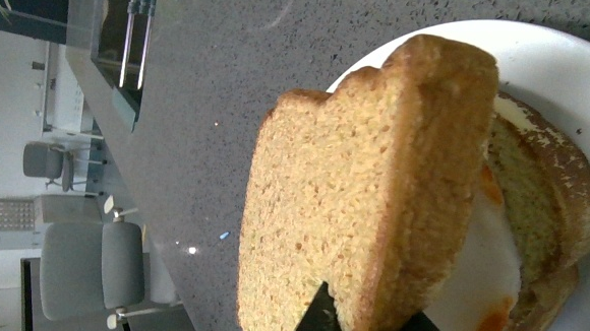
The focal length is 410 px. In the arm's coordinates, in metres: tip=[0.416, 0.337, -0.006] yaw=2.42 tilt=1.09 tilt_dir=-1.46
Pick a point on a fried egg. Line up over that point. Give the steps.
Fried egg: pixel (486, 265)
Going straight down, the gripper lands at: (523, 276)
Offset right in the image ≈ 0.011 m (measured in the arm's xy plane; from this camera angle, the point appears left of the landing spot)
Offset up in the image ≈ 0.006 m
Image right, in the arm's axes = (cos(yaw), sin(yaw)) = (cos(2.42), sin(2.42)) = (-0.751, 0.661)
Image up, in the arm's axes = (-sin(yaw), cos(yaw)) = (-0.661, -0.751)
Move = offset right × image right + offset up × image up = 0.011 × (-0.751, 0.661) + 0.006 × (-0.661, -0.751) = (-0.012, 0.003) m
New position = tip + move = (0.416, 0.337) + (-0.012, 0.003) = (0.404, 0.340) m
Length of the move = √((-0.012)² + 0.003²) = 0.012 m
Lined up before moving (within 0.02 m)? 0.012 < 0.02, so yes
